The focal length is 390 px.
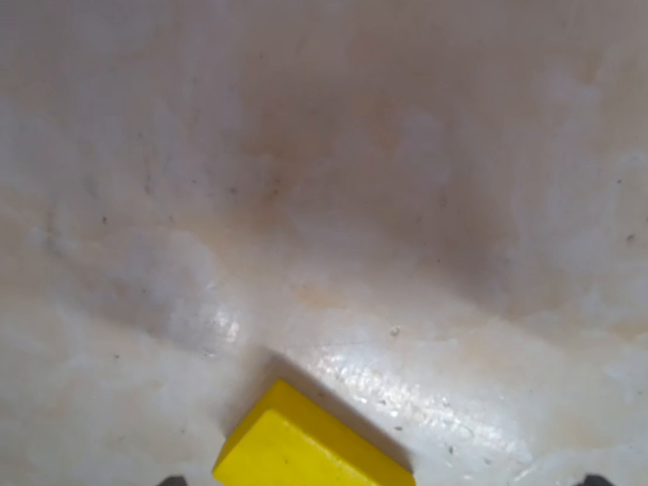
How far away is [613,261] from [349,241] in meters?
0.081

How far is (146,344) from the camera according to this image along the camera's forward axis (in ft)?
0.422

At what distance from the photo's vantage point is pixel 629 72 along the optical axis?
9.9cm

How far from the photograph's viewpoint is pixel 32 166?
0.119m

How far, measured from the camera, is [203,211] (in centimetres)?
11.8

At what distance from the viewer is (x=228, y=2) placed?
0.105 metres

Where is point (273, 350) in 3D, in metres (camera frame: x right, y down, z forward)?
(-0.015, 0.032, 0.126)

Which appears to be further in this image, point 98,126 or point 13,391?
point 13,391

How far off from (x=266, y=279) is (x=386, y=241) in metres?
0.037

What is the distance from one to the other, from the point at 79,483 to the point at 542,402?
0.526 feet

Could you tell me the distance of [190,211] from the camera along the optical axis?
118 mm

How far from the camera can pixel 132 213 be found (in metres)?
0.119

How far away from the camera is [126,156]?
116 millimetres

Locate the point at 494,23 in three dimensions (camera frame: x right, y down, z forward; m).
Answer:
(0.044, -0.052, 0.100)

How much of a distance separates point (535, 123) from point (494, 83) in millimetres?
16

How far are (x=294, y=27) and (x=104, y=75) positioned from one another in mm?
49

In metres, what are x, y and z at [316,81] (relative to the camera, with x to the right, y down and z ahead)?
(-0.001, -0.039, 0.107)

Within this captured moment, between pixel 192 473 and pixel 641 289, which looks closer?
pixel 641 289

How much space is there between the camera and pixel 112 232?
12.1 centimetres

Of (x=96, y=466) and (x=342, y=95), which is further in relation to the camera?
(x=96, y=466)

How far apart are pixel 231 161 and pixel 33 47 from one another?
0.168 feet
